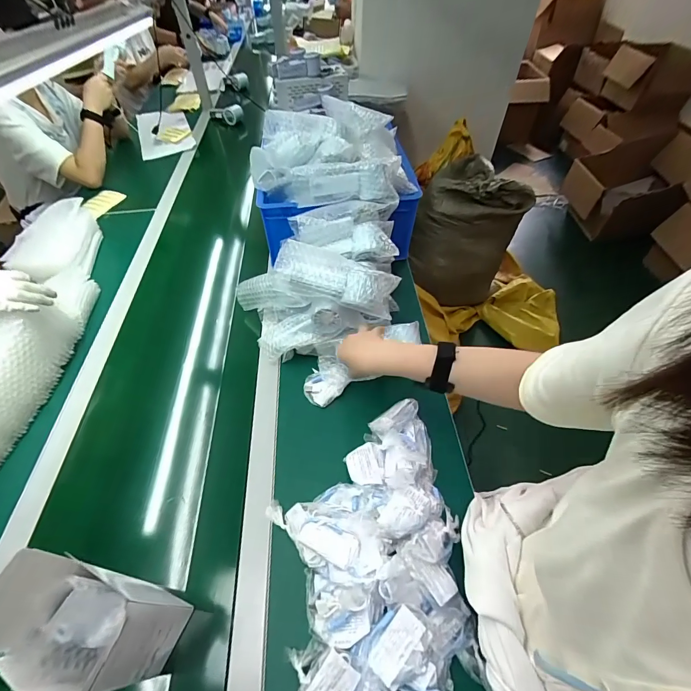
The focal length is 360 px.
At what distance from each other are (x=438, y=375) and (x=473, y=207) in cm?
125.6

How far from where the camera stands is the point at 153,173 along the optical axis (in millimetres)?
1443

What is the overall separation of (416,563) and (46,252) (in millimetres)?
1022

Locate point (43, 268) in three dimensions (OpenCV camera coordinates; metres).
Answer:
(-0.716, -0.180, 0.818)

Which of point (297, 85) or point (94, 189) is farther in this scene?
point (297, 85)

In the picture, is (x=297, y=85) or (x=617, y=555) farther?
(x=297, y=85)

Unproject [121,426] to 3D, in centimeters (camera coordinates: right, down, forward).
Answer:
(-68.6, 24.8, 104.7)

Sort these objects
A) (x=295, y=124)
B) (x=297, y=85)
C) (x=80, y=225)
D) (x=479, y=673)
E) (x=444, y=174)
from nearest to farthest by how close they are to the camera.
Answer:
(x=479, y=673)
(x=295, y=124)
(x=80, y=225)
(x=297, y=85)
(x=444, y=174)

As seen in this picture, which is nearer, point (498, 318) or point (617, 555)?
point (617, 555)

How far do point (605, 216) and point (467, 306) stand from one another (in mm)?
1014

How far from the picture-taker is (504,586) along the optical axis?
368 mm

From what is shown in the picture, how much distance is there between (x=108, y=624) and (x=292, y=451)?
1.570ft

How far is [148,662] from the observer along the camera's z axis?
1.165ft

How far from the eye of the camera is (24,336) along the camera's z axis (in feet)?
1.917

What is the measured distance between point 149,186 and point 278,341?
4.307 feet

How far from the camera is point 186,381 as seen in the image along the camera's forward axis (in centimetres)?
74.6

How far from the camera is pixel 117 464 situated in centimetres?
103.1

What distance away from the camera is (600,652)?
0.220 metres

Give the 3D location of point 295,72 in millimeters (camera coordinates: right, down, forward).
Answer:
(-173, -929, 1251)

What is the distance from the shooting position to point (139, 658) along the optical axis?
1.132 feet

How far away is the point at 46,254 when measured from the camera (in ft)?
2.726

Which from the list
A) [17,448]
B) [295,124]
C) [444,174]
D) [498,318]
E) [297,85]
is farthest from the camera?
[498,318]

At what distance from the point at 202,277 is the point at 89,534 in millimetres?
1178
